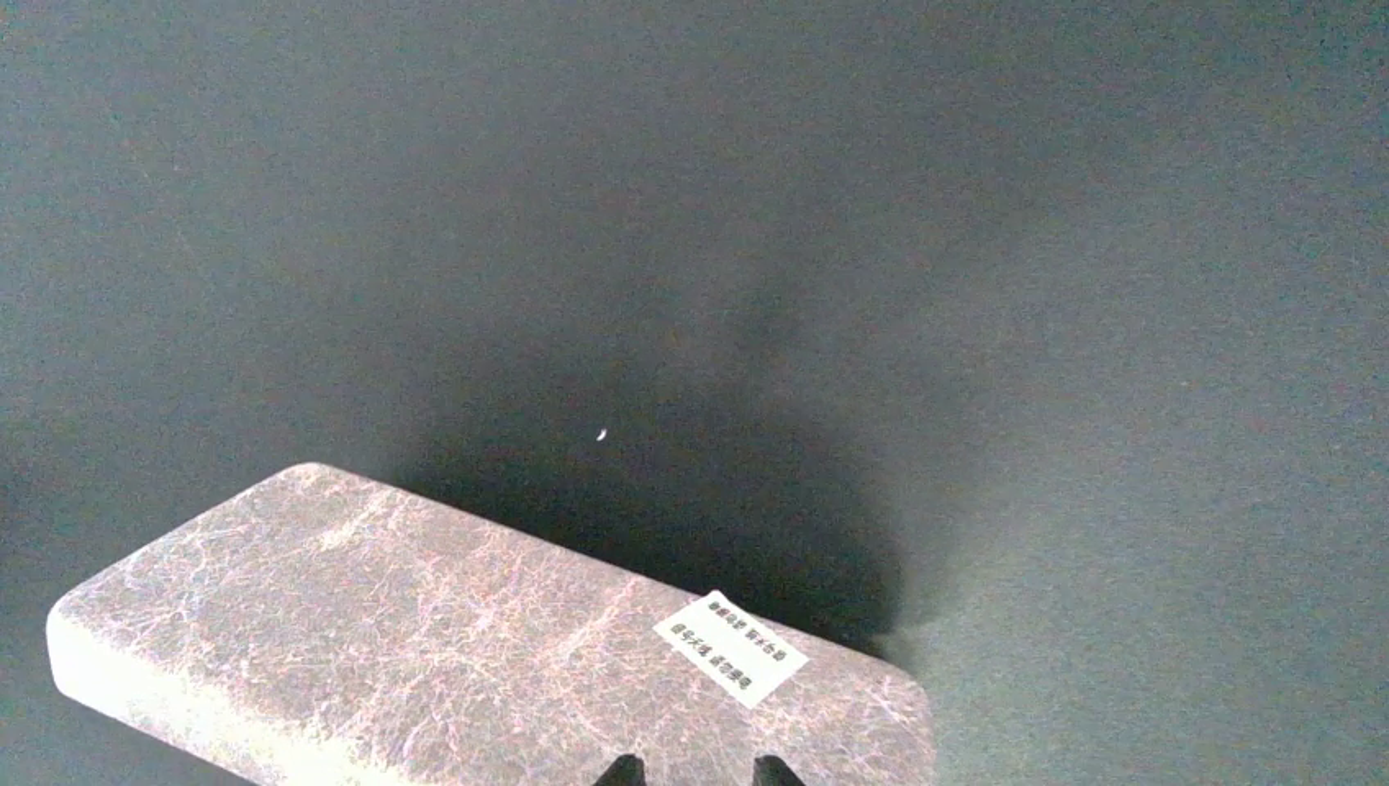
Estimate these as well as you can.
**Question:** What depth does the camera see the white label at column 731, row 647 at? Round it.
**Answer:** 14 cm

**Question:** Can you tell how far the raised lid at column 410, row 639 is from the camera? Round it.
**Answer:** 13 cm

